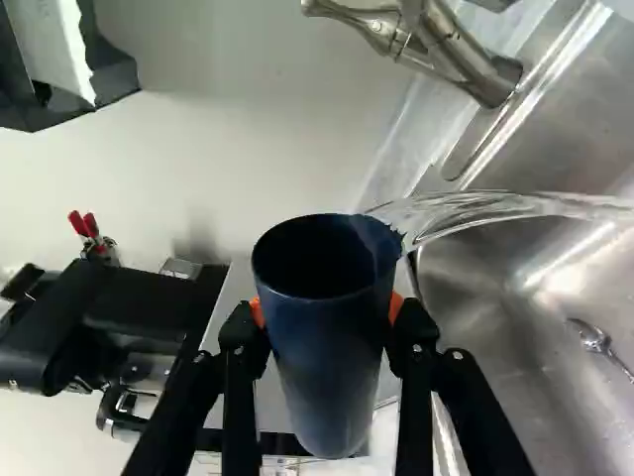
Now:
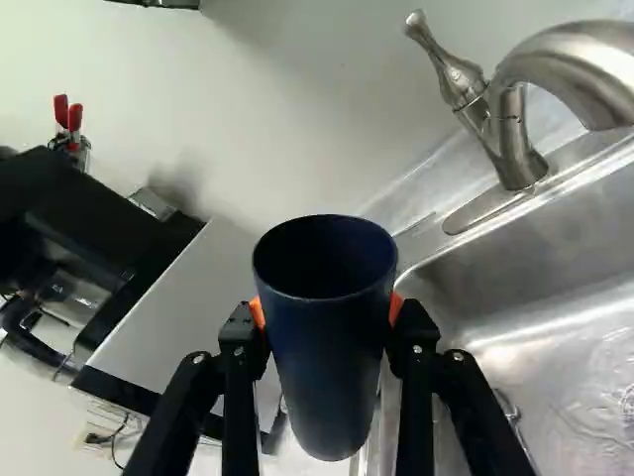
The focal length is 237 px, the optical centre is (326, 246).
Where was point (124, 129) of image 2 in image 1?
[135, 216]
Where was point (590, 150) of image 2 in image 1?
[558, 27]
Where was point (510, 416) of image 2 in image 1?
[596, 343]
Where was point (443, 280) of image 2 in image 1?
[471, 228]
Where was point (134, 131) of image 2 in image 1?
[143, 214]
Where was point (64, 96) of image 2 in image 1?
[75, 211]
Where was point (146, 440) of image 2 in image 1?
on the gripper
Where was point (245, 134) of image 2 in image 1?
[227, 174]
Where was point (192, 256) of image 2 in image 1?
[227, 299]
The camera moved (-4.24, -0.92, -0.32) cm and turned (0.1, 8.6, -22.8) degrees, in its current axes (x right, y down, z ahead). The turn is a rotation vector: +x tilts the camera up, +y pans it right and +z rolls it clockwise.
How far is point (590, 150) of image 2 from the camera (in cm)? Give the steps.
In image 1: (558, 27)
Lens distortion: too large to triangulate
Depth ≈ 28.5 cm
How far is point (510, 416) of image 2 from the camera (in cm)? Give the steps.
In image 1: (596, 343)
Lens distortion: too large to triangulate
Depth ≈ 35.9 cm
